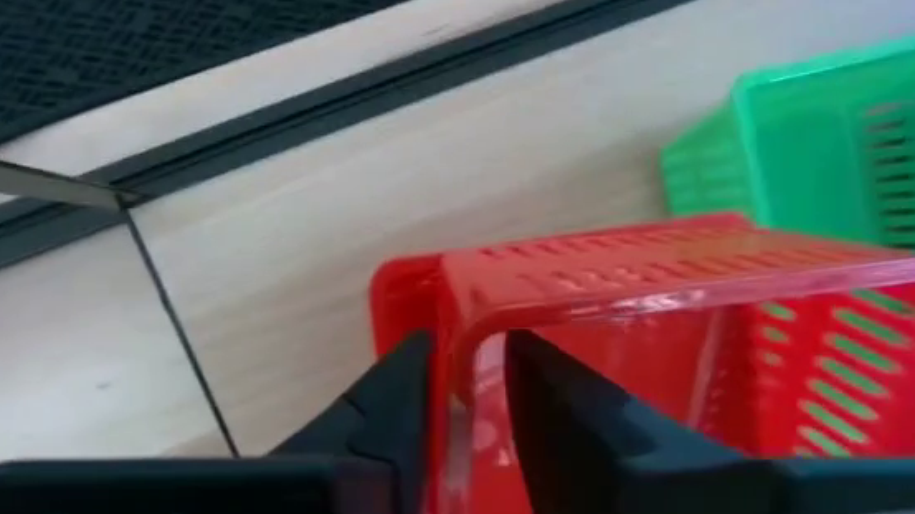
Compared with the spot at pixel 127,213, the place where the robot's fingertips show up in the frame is lower.
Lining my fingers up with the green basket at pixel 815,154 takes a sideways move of 15.6 centimeters right.
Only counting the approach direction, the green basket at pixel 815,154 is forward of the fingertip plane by 12.7 centimeters.
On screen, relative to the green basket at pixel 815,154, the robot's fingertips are lower.
